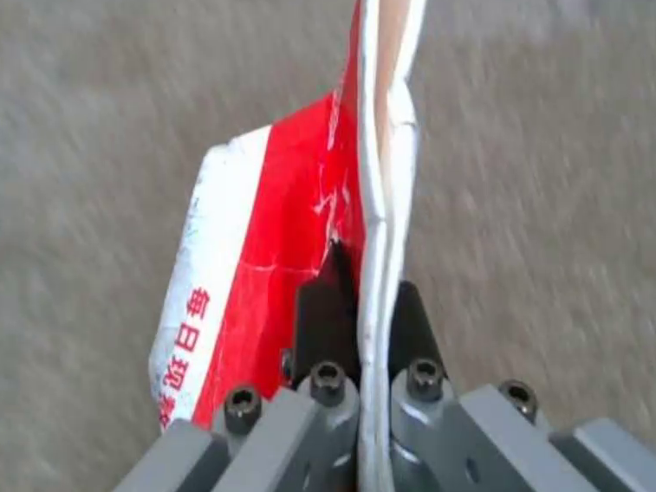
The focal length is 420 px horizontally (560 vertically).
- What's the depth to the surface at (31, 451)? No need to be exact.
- About 224 mm.
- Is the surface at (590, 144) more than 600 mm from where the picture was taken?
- No.
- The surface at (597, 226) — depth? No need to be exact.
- About 254 mm.
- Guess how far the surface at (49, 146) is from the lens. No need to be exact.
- About 311 mm.
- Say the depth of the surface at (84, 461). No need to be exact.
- About 221 mm.
